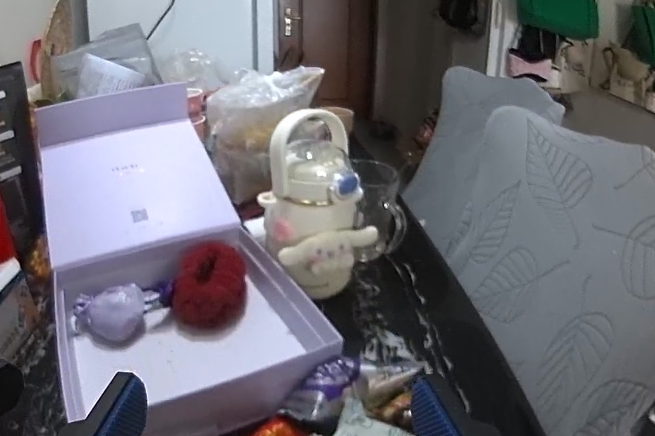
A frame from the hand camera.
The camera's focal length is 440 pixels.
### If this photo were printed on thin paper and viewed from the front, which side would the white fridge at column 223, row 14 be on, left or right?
Left.

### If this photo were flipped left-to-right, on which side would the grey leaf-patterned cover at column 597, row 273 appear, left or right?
Left.

